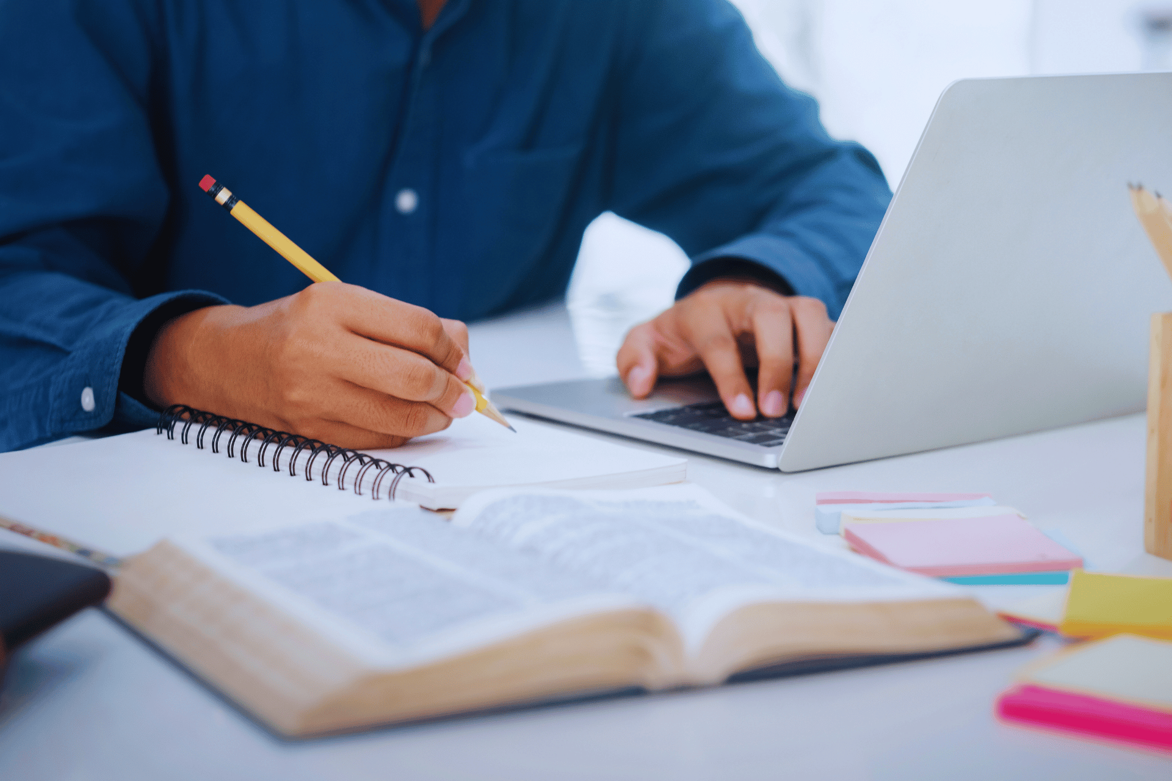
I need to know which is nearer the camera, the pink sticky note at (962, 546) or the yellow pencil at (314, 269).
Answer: The pink sticky note.
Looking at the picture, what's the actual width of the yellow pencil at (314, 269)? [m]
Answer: 0.007 meters.
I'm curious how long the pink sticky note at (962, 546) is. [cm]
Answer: 7.8 centimeters.
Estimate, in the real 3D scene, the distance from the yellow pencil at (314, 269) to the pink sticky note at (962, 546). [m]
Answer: 0.317 meters.
